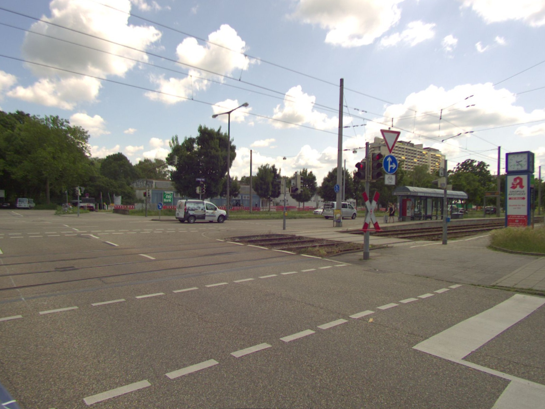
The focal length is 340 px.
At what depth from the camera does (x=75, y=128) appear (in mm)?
63289

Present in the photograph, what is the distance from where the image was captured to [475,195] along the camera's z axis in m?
52.0

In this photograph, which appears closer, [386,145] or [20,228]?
[386,145]

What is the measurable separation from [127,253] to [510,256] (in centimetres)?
1121

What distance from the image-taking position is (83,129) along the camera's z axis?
217 feet

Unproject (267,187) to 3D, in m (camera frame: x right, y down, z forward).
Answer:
(-0.80, -2.68, 54.55)

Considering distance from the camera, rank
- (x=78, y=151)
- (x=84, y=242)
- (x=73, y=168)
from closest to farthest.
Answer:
(x=84, y=242) → (x=73, y=168) → (x=78, y=151)

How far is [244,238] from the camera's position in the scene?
15158 mm

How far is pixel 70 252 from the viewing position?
1000 centimetres

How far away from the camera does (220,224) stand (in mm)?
24559

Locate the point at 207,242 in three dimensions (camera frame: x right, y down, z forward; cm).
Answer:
(-260, 146, 1343)

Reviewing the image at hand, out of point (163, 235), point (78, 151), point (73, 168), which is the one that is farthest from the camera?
point (78, 151)

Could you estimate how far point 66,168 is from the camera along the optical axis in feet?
212

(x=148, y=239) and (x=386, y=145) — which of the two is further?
(x=148, y=239)

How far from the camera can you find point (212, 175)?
45339 mm

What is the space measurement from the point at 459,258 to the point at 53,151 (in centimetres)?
6573

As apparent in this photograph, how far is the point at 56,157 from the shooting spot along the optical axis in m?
58.3

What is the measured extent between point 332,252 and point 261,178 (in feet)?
144

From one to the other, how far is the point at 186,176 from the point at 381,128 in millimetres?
36877

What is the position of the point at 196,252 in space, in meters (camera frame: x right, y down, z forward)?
(-2.42, 1.47, 10.67)

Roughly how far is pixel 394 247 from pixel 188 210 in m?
16.7

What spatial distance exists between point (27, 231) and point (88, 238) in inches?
191

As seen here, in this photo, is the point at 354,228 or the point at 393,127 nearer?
the point at 393,127
